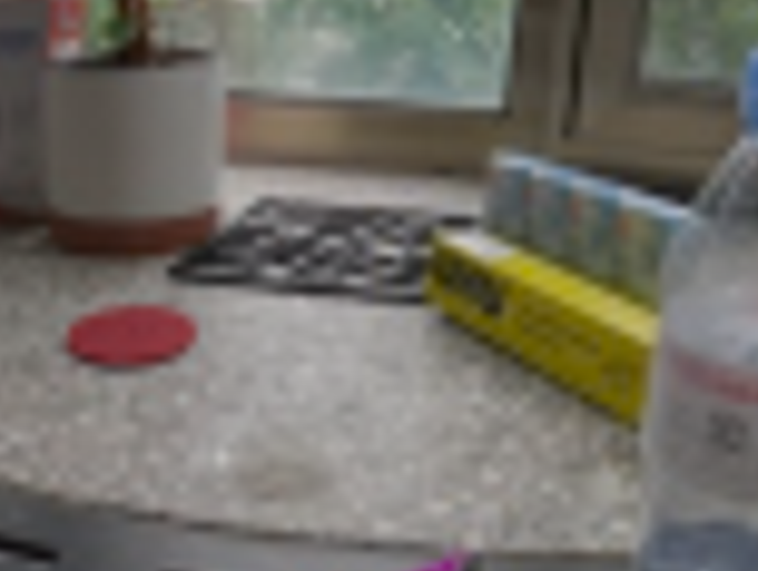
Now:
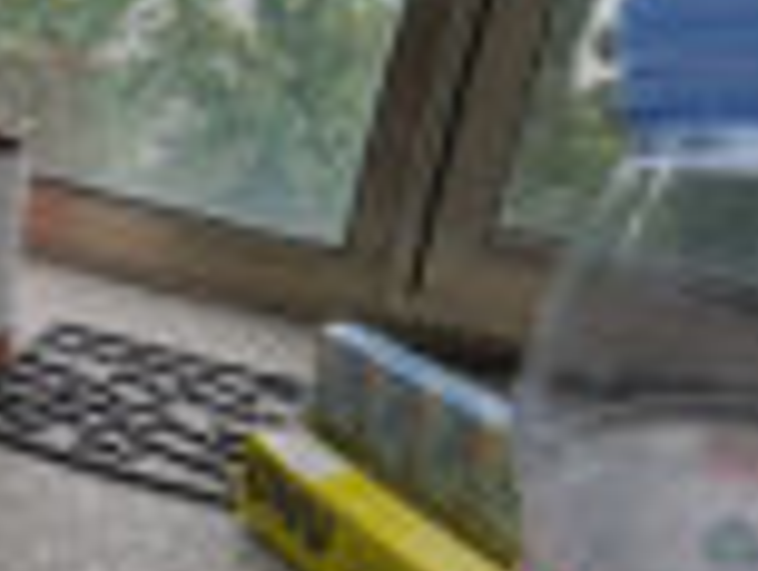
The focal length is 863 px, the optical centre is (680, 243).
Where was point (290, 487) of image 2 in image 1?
[469, 267]
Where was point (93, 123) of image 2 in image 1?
[266, 38]
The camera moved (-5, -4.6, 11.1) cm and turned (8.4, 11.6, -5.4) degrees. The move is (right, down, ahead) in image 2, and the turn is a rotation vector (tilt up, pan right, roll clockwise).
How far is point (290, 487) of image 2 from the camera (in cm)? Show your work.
Same point in image 1: (469, 267)
Lens distortion: too large to triangulate
Estimated depth ≈ 38.7 cm
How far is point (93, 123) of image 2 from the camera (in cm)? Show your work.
Same point in image 1: (266, 38)
Lens distortion: too large to triangulate
Estimated depth ≈ 75.0 cm
